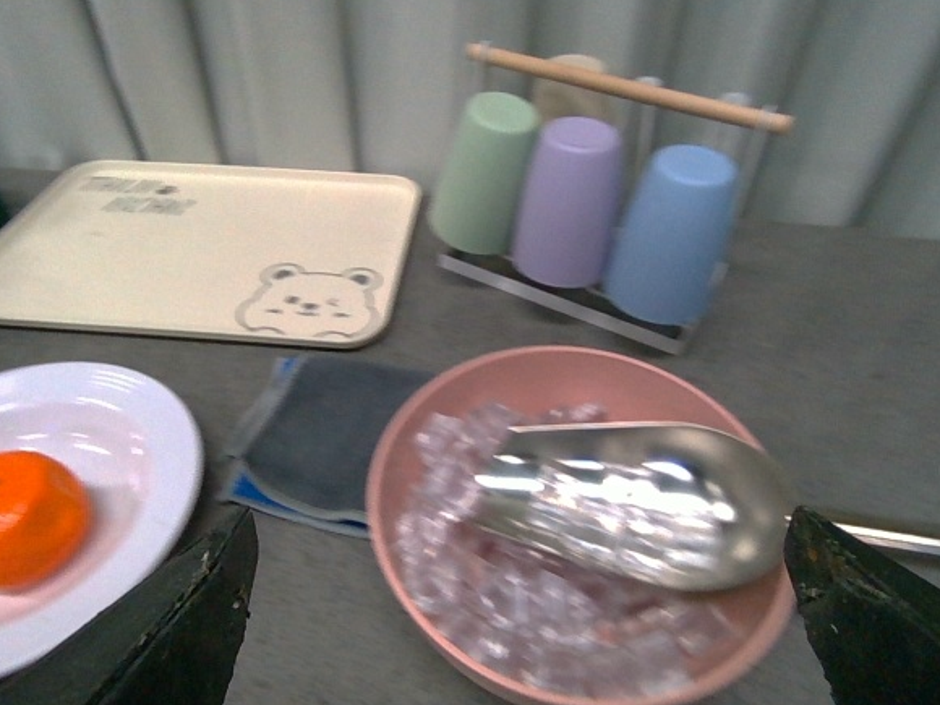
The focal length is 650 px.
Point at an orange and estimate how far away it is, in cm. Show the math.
Pixel: (12, 509)
Opposite edges: (13, 451), (13, 589)
Span in the image = 589 − 451 = 138 px
Actual span ≈ 7.6 cm
Depth = focal length × actual span ÷ span in the image = 650 × 7.6 ÷ 138 = 35.8 cm
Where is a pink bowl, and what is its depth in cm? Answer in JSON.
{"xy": [527, 378], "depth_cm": 38.2}
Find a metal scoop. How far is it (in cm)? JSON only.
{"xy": [671, 504], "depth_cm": 31.0}
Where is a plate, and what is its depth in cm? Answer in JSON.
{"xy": [120, 428], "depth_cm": 43.4}
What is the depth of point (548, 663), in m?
0.287
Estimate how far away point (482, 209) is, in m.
0.499
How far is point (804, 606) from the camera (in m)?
0.096
